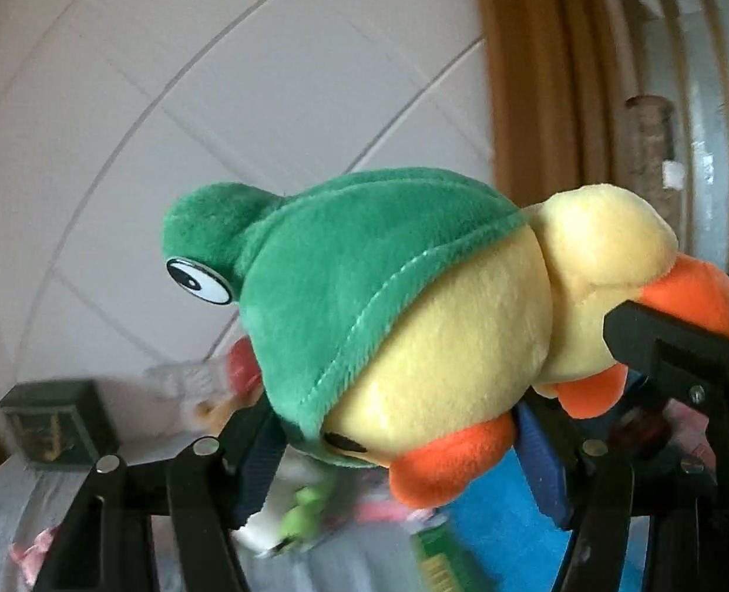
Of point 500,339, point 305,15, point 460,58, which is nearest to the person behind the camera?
point 500,339

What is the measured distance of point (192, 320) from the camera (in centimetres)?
68.3

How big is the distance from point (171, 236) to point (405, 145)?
0.722m

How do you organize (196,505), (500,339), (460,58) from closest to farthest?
1. (196,505)
2. (500,339)
3. (460,58)

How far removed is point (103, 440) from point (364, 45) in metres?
1.020

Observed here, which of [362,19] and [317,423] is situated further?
[362,19]

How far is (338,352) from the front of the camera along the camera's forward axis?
3.12 inches

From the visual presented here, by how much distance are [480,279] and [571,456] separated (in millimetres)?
47

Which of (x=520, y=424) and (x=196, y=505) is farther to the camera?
(x=520, y=424)

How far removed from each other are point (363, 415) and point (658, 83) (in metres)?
1.665

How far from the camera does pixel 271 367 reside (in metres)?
0.090

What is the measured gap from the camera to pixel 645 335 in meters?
0.086

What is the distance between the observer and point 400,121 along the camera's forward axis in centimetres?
71.6

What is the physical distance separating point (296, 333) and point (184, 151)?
0.677m

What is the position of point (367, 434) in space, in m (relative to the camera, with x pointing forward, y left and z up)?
(0.085, 0.000, -0.034)

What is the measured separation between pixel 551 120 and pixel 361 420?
0.851 m

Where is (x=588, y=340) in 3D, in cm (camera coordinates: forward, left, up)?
(9.9, -7.0, -1.5)

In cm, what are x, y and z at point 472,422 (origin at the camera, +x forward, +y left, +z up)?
(8.3, -2.6, -3.2)

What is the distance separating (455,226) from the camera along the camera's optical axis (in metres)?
0.080

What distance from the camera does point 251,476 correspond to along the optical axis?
0.075 m

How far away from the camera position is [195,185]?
24.55 inches

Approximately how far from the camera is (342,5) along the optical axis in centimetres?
60.1

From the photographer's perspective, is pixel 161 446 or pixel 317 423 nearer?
pixel 317 423
